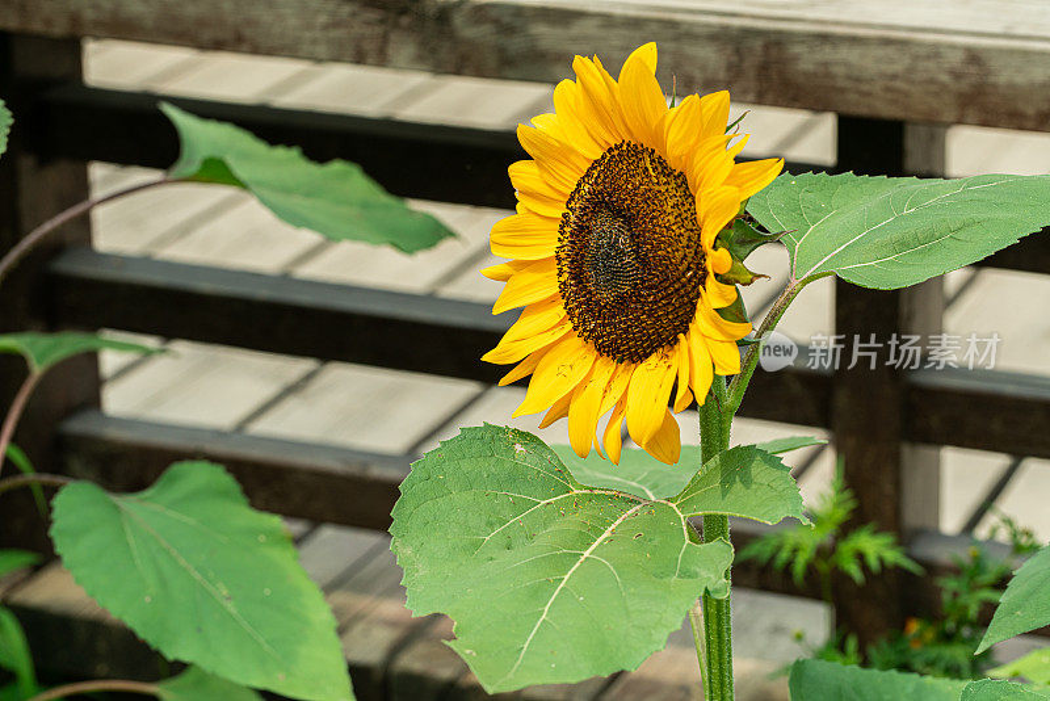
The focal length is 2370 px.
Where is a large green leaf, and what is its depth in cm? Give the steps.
Position in the image: (549, 559)
Endpoints: (391, 532), (726, 591)
Size in the image = √((726 - 391)² + (591 - 532)²) = 340 px
Physical size ≈ 15.6 cm
Depth = focal length · physical size / size in the image = 2370 · 15.6 / 340 = 108.7 cm
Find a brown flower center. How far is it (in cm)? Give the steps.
Position in the image: (629, 255)
Endpoints: (629, 142), (629, 360)
Size in the image = 360 - 142 = 218 px
Physical size ≈ 10.2 cm
Depth = focal length · physical size / size in the image = 2370 · 10.2 / 218 = 110.9 cm
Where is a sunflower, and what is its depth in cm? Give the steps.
Position in the image: (624, 256)
Endpoints: (608, 457), (647, 43)
Size in the image = √((647 - 608)² + (457 - 43)²) = 416 px
Physical size ≈ 19.5 cm
Depth = focal length · physical size / size in the image = 2370 · 19.5 / 416 = 111.1 cm
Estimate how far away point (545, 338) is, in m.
1.140
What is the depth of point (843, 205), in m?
1.191
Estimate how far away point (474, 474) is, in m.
1.135
